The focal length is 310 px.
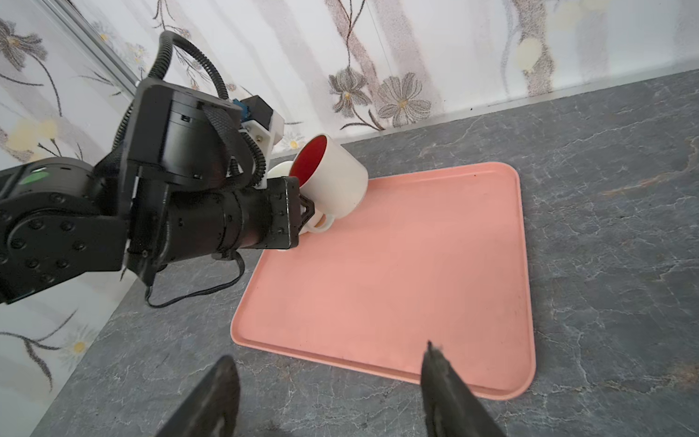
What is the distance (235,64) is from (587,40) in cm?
60.1

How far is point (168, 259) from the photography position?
223mm

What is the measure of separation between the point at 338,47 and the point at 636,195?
0.456 meters

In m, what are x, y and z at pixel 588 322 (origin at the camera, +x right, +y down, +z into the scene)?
(0.208, 0.084, 0.301)

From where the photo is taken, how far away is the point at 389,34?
509 mm

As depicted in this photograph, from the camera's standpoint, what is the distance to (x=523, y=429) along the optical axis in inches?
10.98

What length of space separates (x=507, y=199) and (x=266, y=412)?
1.222 feet

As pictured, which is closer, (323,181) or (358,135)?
(323,181)

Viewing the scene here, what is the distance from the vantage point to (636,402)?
26.2 cm

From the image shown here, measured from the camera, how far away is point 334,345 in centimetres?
38.9

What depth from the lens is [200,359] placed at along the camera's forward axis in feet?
1.544

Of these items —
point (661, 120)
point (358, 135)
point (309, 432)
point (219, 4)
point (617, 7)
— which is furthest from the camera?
point (358, 135)

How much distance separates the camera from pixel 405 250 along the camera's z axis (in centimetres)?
42.2

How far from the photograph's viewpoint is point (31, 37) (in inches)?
22.02

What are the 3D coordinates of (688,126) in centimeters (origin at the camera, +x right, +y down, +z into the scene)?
(36.7, -9.6, 36.4)

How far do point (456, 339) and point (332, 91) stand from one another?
0.471 meters

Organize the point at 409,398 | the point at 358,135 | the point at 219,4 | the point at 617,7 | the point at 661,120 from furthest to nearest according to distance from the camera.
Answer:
the point at 358,135, the point at 219,4, the point at 617,7, the point at 661,120, the point at 409,398

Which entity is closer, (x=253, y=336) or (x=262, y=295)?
(x=253, y=336)

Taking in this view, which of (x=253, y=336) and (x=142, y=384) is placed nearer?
(x=253, y=336)

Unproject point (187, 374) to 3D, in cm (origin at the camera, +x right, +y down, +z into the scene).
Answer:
(-23.9, 21.3, 46.6)

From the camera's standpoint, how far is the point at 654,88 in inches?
16.08

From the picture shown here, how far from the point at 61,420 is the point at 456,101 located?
0.852 metres

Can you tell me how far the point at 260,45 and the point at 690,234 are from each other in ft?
2.100
